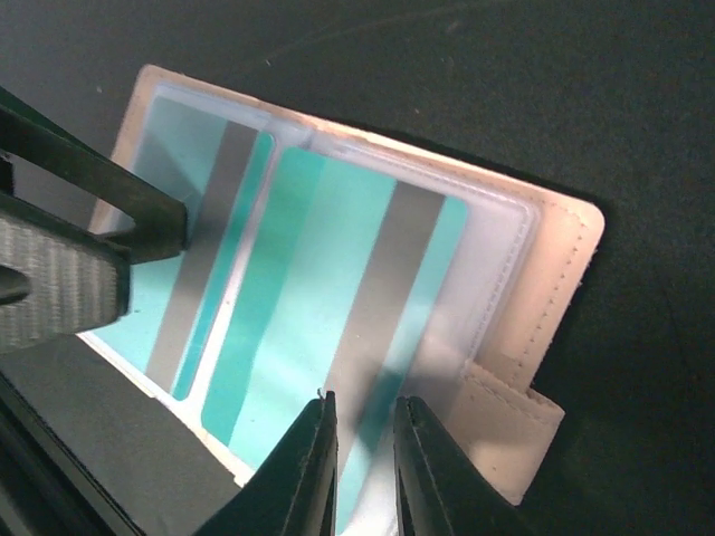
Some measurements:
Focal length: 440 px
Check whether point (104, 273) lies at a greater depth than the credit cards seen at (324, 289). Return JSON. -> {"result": false}
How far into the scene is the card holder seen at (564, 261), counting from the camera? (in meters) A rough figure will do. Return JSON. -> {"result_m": 0.09}
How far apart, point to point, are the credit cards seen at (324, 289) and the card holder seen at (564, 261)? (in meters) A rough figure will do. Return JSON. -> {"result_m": 0.06}
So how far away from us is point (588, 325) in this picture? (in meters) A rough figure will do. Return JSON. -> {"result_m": 0.09}
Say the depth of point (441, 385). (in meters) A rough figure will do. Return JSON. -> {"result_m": 0.10}
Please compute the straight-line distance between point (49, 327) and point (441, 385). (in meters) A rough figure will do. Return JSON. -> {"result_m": 0.08}
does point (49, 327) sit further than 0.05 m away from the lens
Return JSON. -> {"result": true}
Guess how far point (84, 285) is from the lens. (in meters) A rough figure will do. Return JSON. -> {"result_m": 0.08}
